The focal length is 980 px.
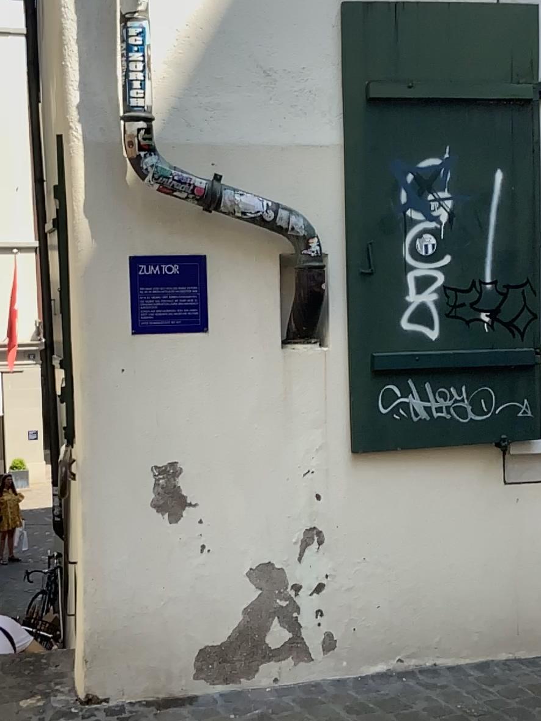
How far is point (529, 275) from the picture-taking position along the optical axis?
12.5 ft

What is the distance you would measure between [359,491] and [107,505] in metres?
0.95

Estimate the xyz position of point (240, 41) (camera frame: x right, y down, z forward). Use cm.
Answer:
(-11, -115, 353)

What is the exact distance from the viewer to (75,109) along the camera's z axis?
3.39m

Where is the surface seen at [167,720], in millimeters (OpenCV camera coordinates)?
(-356, 1240, 3360)

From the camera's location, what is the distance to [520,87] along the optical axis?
3.74 metres

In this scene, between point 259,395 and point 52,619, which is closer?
point 259,395

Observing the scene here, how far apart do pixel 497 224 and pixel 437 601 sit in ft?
4.86

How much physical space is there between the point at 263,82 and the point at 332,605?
196 cm

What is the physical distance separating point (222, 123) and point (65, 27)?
2.07 feet

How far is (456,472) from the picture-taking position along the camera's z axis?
12.6ft

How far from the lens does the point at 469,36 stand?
12.1ft

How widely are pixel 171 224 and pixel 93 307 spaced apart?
41 cm

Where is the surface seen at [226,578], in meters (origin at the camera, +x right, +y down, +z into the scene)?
(-0.16, 0.80, 3.59)

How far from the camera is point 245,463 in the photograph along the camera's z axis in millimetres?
3600

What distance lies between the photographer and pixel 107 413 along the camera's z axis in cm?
348

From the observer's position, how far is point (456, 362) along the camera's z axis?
3.75 meters

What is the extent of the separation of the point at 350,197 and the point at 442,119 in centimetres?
46

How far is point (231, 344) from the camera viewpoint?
11.7ft
